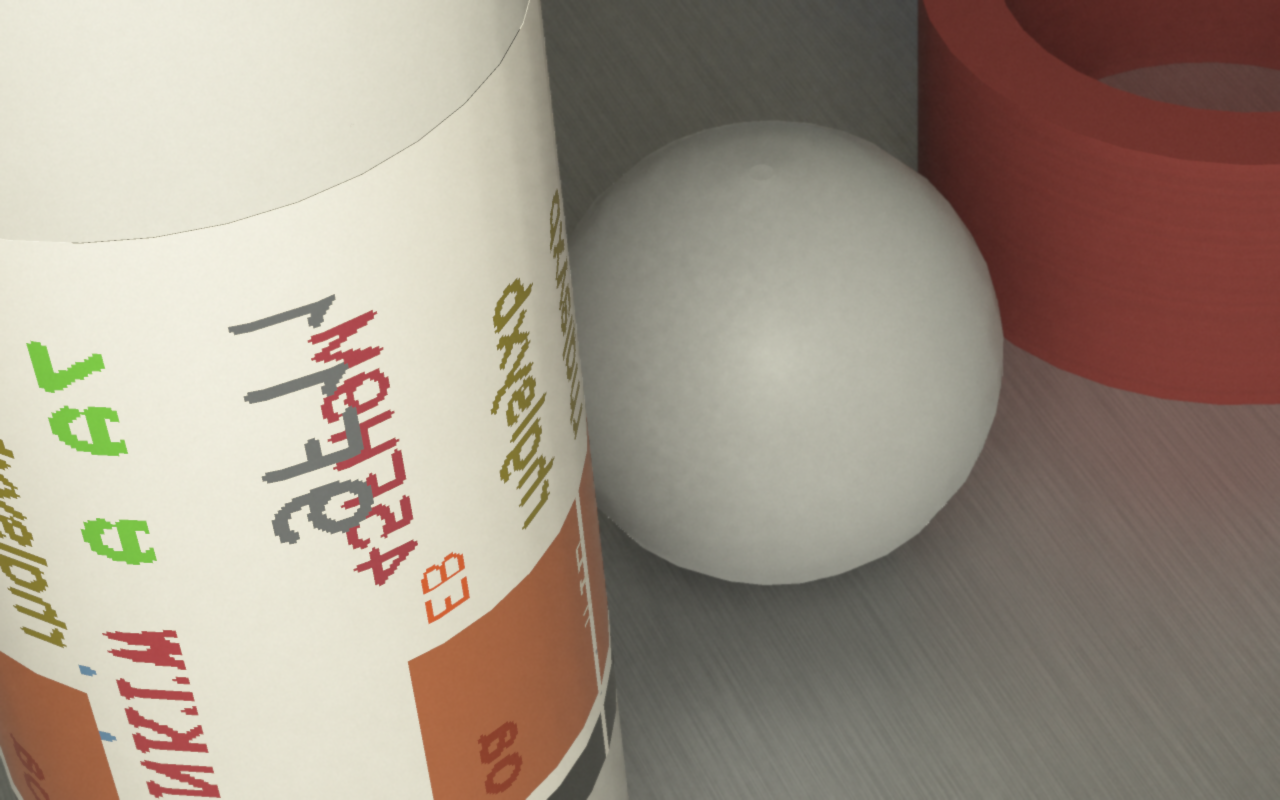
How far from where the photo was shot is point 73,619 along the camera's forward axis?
0.293 m

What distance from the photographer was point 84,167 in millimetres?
249

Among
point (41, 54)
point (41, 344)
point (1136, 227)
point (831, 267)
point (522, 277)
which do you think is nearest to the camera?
point (41, 54)

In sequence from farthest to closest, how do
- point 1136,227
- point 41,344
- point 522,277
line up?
point 1136,227 → point 522,277 → point 41,344

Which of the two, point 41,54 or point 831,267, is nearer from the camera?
point 41,54

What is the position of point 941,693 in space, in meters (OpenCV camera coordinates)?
(0.043, 0.042, 0.405)

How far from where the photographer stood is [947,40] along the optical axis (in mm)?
437

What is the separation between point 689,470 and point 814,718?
0.045 metres

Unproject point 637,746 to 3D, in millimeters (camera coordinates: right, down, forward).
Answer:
(0, 49, 402)

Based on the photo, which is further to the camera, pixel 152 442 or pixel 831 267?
pixel 831 267

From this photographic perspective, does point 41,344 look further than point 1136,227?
No

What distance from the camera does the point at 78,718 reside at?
1.005 ft

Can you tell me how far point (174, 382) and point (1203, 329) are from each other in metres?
0.211

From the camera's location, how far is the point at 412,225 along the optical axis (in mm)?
267

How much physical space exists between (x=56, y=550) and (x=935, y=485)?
14.7 centimetres

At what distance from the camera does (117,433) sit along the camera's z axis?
0.271m

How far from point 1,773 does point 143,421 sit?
0.152m

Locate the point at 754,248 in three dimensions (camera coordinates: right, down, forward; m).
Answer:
(0.015, -0.020, 0.379)

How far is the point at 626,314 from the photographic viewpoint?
384mm

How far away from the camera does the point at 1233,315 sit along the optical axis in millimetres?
430

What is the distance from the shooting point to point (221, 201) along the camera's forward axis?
0.832 ft

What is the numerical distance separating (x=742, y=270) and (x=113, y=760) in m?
0.114

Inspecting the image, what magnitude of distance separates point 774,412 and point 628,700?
5.5 centimetres
